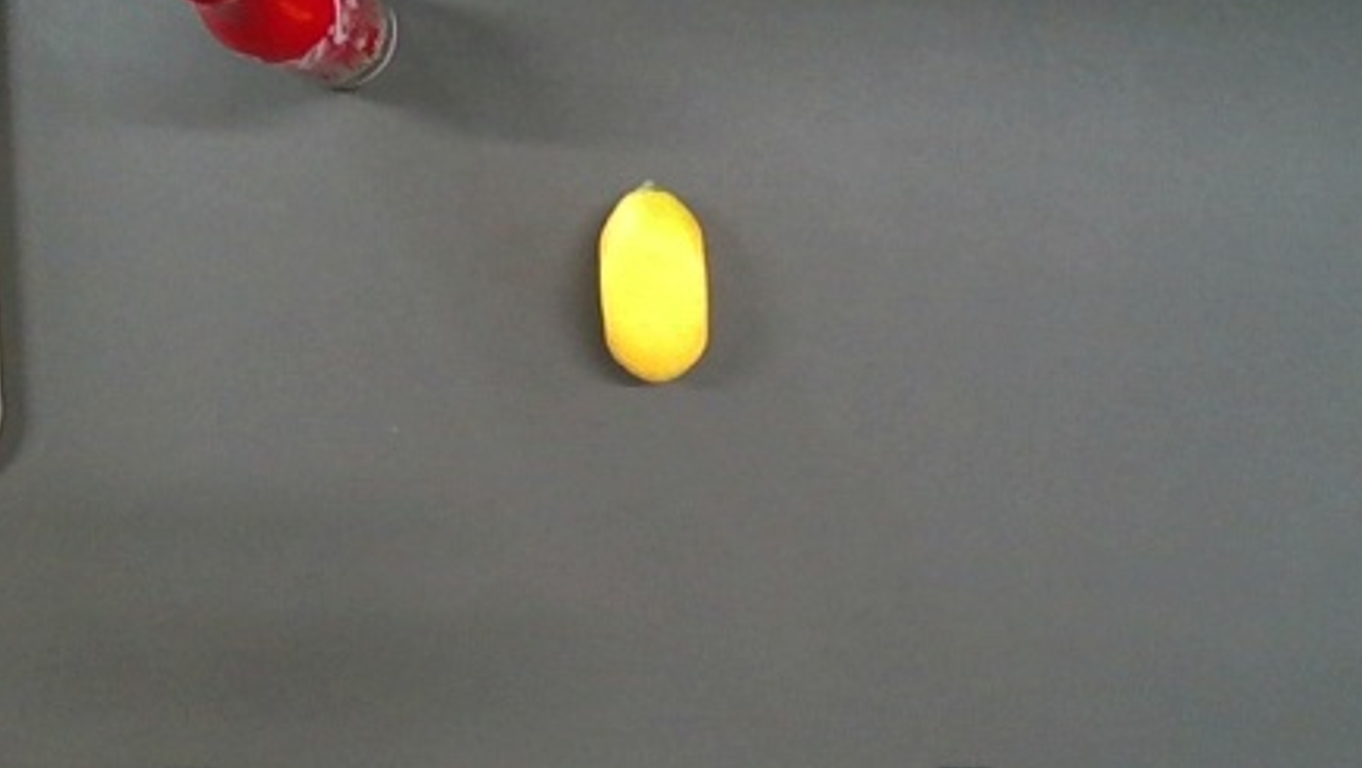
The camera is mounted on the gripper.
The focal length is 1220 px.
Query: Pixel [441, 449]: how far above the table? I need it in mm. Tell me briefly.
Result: It's 0 mm up.
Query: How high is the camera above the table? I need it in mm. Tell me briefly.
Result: It's 557 mm up.
